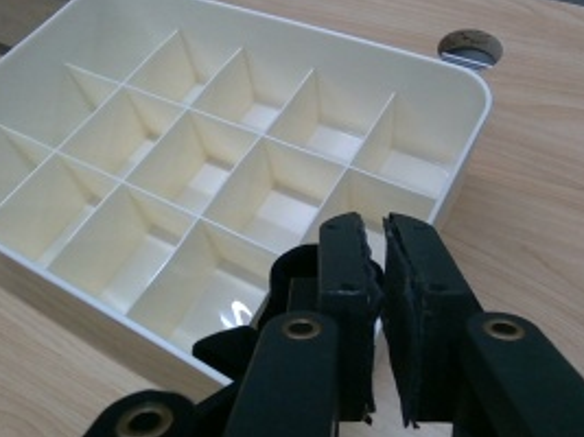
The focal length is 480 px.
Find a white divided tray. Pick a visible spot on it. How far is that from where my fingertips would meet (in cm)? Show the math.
Where the fingertips would meet: pixel (369, 250), depth: about 11.2 cm
White divided tray: pixel (187, 123), depth: about 30.9 cm
Ahead = object depth - fingertip depth = 30.9 - 11.2 = 19.7 cm
Right of the fingertips: about -10.3 cm
Down from the fingertips: about -7.1 cm
Total distance = sqrt(ahead^2 + right^2 + down^2) = sqrt(19.7^2 + (-10.3)^2 + (-7.1)^2) = 23.3 cm
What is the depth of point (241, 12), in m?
0.303
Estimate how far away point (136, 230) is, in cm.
30.2
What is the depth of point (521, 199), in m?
0.298
